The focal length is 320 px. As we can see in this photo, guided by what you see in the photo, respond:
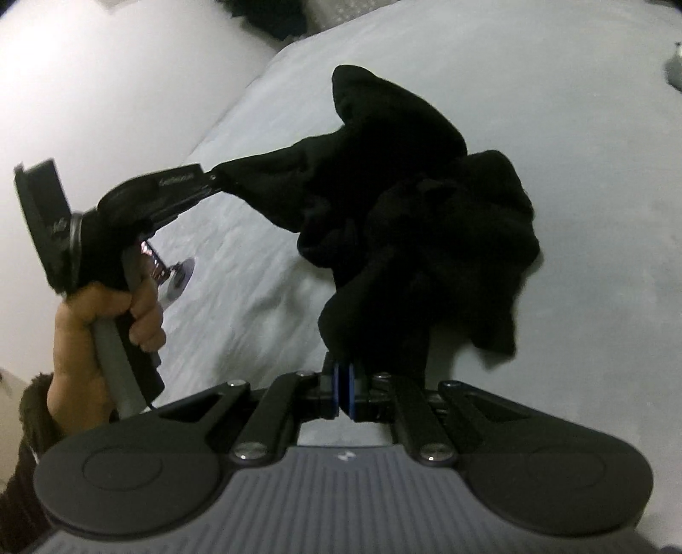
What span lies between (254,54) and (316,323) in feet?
8.751

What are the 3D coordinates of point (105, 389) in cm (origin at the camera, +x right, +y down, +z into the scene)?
(-17.1, 7.5, 17.1)

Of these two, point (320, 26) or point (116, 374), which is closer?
point (116, 374)

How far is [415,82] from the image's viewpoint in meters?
0.401

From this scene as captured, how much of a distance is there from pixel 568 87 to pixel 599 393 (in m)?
0.315

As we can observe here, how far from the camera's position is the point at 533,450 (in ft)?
0.173

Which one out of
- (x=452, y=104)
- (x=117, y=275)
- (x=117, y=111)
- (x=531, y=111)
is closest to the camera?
(x=117, y=275)

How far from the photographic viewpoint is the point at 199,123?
5.923 ft

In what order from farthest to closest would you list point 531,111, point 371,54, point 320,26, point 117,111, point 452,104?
1. point 320,26
2. point 117,111
3. point 371,54
4. point 452,104
5. point 531,111

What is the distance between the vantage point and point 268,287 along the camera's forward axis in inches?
12.97

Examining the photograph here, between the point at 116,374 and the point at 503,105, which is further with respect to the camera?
the point at 503,105

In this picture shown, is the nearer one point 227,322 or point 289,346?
point 289,346

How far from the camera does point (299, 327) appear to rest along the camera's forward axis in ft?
0.898

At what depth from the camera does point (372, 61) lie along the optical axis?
0.558 metres

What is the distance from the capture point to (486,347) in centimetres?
17.3

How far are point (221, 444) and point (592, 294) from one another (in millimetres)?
200

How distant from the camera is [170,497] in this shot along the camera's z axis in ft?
0.133

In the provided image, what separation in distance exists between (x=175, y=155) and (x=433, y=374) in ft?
6.893

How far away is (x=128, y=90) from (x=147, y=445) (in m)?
2.230

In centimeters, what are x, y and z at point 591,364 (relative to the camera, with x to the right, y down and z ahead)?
(13.6, 4.4, 13.3)

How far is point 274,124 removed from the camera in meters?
0.646

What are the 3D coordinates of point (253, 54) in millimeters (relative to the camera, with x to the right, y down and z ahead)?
(-733, -1852, 2007)

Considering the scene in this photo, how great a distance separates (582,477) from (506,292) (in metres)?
0.142
